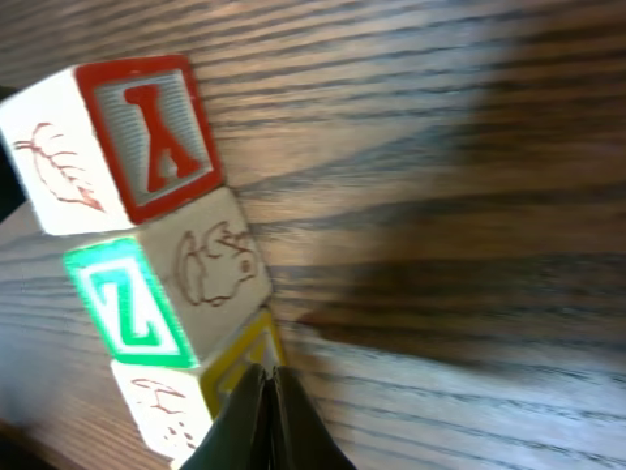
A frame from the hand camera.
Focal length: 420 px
Are the camera and the spot at <115, 242> separated by more than 40 mm?
A. No
B. Yes
Answer: B
Find the distance between the spot at <386, 444> and the camera.
A. 191 mm
B. 38 mm
C. 112 mm
D. 65 mm
Answer: C
How far is the spot at <475, 137> from where the picture was taken?
A. 39 mm
B. 73 mm
Answer: B
Find which of the spot at <116, 385> and the spot at <488, 18> lies farther from the camera.
A. the spot at <488, 18>
B. the spot at <116, 385>
Answer: B
